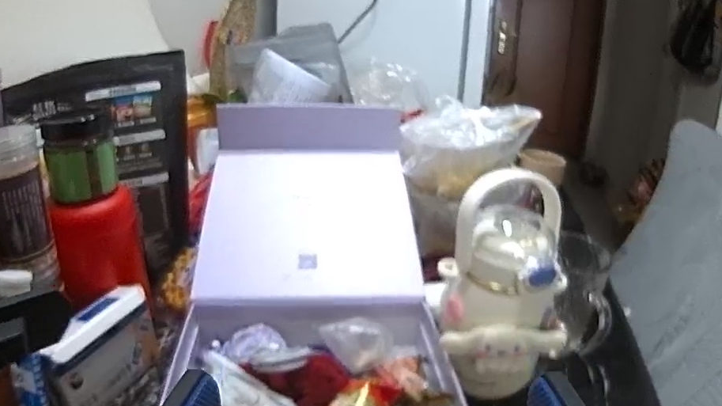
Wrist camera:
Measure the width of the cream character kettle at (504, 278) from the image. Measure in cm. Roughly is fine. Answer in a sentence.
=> I'd put it at 10 centimetres.
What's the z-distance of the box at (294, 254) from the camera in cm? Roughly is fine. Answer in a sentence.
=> It's 48 centimetres away.
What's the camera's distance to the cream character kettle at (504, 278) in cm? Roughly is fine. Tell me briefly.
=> Depth: 36 centimetres.
